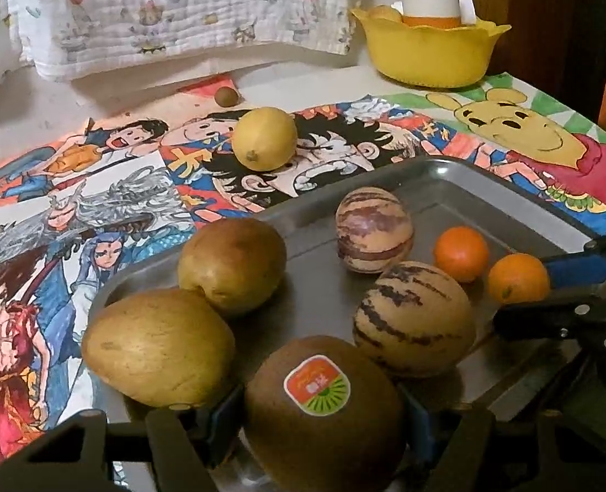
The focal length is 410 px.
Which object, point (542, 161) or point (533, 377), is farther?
point (542, 161)

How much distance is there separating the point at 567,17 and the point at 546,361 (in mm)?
705

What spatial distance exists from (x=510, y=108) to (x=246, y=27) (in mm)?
363

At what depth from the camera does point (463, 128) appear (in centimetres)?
40.7

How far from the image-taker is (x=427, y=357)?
6.18 inches

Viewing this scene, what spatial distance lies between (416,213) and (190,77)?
1.232 ft

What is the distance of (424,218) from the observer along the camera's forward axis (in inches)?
11.30

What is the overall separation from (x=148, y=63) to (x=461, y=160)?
391 mm

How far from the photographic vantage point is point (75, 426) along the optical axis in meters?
0.082

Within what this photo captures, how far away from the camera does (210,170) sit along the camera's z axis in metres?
0.366

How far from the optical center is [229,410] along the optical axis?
0.118m

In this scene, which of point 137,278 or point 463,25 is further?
point 463,25

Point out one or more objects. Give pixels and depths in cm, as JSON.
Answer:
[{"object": "counter", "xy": [40, 127], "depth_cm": 45.0}, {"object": "lemon", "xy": [263, 138], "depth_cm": 32.5}, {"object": "white cup", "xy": [428, 1], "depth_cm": 44.7}, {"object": "kiwi", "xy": [324, 417], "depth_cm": 11.5}, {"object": "yellow bowl", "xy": [426, 53], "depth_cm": 46.1}, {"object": "small brown round fruit", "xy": [226, 95], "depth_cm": 49.5}]

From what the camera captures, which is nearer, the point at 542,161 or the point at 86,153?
the point at 542,161

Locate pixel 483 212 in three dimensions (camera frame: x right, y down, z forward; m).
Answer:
(0.136, -0.028, 0.288)

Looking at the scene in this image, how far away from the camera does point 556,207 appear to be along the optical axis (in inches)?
10.09

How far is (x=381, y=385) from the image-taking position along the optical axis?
12.4 cm

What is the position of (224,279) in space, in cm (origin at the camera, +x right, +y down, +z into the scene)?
(-3.8, 1.6, 19.4)
